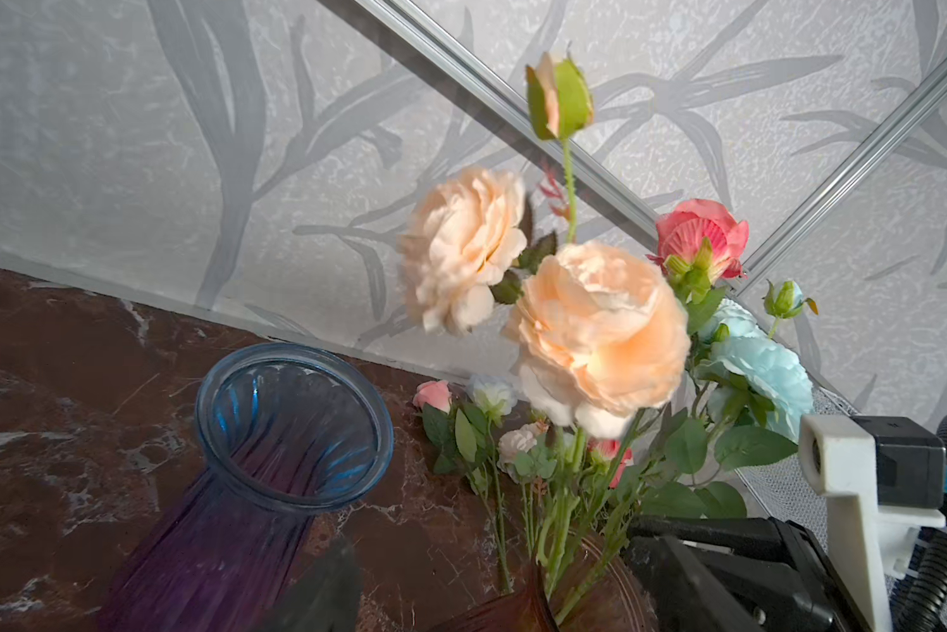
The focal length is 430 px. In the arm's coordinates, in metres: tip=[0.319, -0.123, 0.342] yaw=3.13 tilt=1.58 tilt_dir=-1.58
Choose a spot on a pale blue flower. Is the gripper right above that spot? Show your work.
Pale blue flower: pixel (758, 358)
Where the gripper would land: below the picture
Offset right in the picture ≈ 0.177 m
Offset up in the picture ≈ 0.184 m
Picture right, in the arm's axes = (cos(yaw), sin(yaw)) = (cos(3.13), sin(3.13)) = (-1.000, 0.012)
Picture up, in the arm's axes = (-sin(yaw), cos(yaw)) = (-0.012, -1.000)
Move = offset right × picture right + offset up × picture up = 0.177 × (-1.000, 0.012) + 0.184 × (-0.012, -1.000) = (-0.179, -0.182) m
Target = tip + move = (0.319, -0.123) + (-0.179, -0.182) = (0.140, -0.305) m
Length of the move = √((-0.179)² + (-0.182)²) = 0.255 m
Lined up (within 0.02 m)? 0.255 ≥ 0.02, so no
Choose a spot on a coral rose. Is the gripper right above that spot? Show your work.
Coral rose: pixel (598, 318)
Where the gripper would land: below the picture
Offset right in the picture ≈ 0.017 m
Offset up in the picture ≈ 0.076 m
Picture right, in the arm's axes = (cos(yaw), sin(yaw)) = (cos(3.13), sin(3.13)) = (-1.000, 0.012)
Picture up, in the arm's axes = (-sin(yaw), cos(yaw)) = (-0.012, -1.000)
Move = offset right × picture right + offset up × picture up = 0.017 × (-1.000, 0.012) + 0.076 × (-0.012, -1.000) = (-0.018, -0.076) m
Target = tip + move = (0.319, -0.123) + (-0.018, -0.076) = (0.301, -0.199) m
Length of the move = √((-0.018)² + (-0.076)²) = 0.078 m
Lined up (within 0.02 m)? 0.078 ≥ 0.02, so no
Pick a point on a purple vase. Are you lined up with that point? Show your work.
Purple vase: pixel (294, 424)
Where the gripper would land: below the picture
Offset right in the picture ≈ -0.055 m
Offset up in the picture ≈ 0.147 m
Picture right, in the arm's axes = (cos(yaw), sin(yaw)) = (cos(3.13), sin(3.13)) = (-1.000, 0.012)
Picture up, in the arm's axes = (-sin(yaw), cos(yaw)) = (-0.012, -1.000)
Move = offset right × picture right + offset up × picture up = -0.055 × (-1.000, 0.012) + 0.147 × (-0.012, -1.000) = (0.053, -0.148) m
Target = tip + move = (0.319, -0.123) + (0.053, -0.148) = (0.372, -0.271) m
Length of the move = √(0.053² + (-0.148)²) = 0.157 m
Lined up (within 0.02 m)? 0.157 ≥ 0.02, so no
